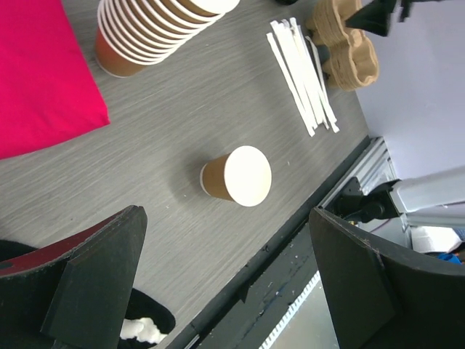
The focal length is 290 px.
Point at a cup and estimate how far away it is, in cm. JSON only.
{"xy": [237, 177], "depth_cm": 40.5}
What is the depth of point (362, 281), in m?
0.090
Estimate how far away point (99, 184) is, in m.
0.381
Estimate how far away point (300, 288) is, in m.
0.601
